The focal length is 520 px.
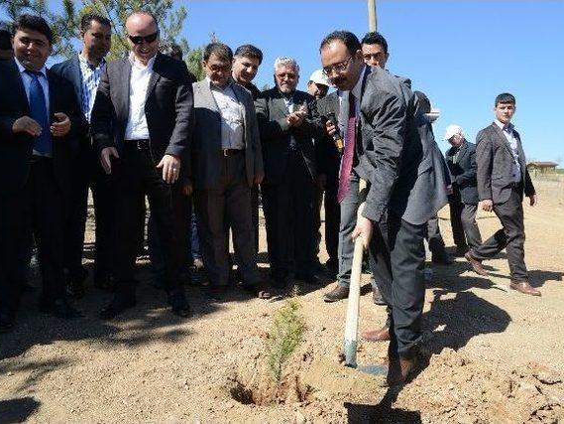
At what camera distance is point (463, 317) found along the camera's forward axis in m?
4.16

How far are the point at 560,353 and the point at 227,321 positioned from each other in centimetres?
237

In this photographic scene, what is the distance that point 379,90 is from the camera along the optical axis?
116 inches

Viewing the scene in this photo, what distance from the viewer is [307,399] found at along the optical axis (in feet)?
9.42

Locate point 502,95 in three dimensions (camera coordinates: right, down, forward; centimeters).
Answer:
(225, -118, 532)

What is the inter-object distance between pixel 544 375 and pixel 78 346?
115 inches

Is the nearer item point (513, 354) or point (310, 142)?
point (513, 354)

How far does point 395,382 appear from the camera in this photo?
3.04m

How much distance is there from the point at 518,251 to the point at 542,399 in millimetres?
2546

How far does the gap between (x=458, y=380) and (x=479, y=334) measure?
3.19 feet

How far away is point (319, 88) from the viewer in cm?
537

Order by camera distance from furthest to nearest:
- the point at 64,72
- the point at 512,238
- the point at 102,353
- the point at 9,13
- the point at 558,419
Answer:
1. the point at 9,13
2. the point at 512,238
3. the point at 64,72
4. the point at 102,353
5. the point at 558,419

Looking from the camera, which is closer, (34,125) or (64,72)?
(34,125)

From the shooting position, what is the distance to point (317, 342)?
3547mm

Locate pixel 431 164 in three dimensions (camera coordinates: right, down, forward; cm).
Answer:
(90, -29, 314)

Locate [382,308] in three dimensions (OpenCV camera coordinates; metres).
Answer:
(0.80, 0.77, 4.19)

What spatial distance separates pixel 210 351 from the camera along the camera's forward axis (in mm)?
3415

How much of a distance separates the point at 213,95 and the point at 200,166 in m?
0.59

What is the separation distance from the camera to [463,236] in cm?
724

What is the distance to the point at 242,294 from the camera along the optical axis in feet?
14.9

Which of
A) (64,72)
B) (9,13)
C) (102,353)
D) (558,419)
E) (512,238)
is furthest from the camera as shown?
(9,13)

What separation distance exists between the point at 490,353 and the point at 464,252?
12.4 feet

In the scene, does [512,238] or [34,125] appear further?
[512,238]
